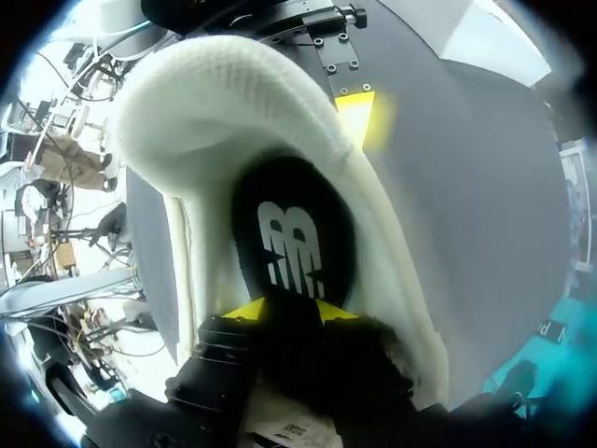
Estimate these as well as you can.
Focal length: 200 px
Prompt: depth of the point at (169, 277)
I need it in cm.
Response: Estimated at 16cm.

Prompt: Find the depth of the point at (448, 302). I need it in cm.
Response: Its depth is about 10cm.

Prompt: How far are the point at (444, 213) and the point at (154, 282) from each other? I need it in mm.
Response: Around 258mm.

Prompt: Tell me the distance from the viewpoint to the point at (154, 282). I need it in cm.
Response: 16cm.

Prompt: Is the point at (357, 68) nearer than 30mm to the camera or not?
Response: No

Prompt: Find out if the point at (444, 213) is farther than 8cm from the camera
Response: Yes

